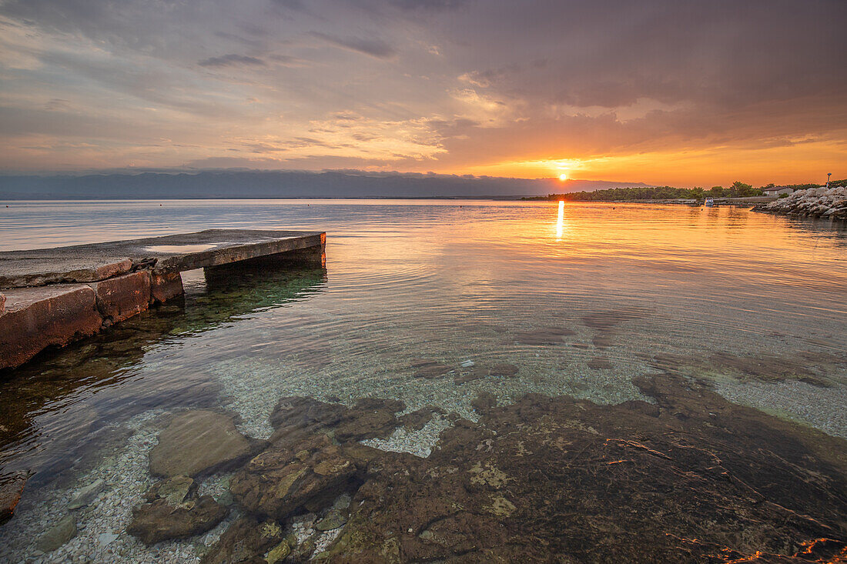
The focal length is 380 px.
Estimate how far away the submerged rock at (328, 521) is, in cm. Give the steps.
Endpoints: (317, 530), (340, 510)
Real span ≈ 20.3 cm
Apparent span = √((340 − 317)² + (530 − 510)²) = 30 px
Distance from the camera = focal length × real span / apparent span = 380 × 20.3 / 30 = 257.1 cm
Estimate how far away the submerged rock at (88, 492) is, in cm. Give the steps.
Endpoints: (100, 478), (71, 510)
Real span ≈ 31.6 cm
Apparent span = √((100 − 71)² + (510 − 478)²) = 43 px
Distance from the camera = focal length × real span / apparent span = 380 × 31.6 / 43 = 279.3 cm
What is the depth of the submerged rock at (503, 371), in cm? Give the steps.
Endpoints: (490, 369), (518, 371)
Real span ≈ 35.8 cm
Apparent span = √((518 − 490)² + (371 − 369)²) = 28 px
Distance from the camera = focal length × real span / apparent span = 380 × 35.8 / 28 = 485.9 cm
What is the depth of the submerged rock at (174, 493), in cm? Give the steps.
Endpoints: (146, 500), (197, 485)
Real span ≈ 39.2 cm
Apparent span = √((197 − 146)² + (500 − 485)²) = 53 px
Distance from the camera = focal length × real span / apparent span = 380 × 39.2 / 53 = 281.1 cm
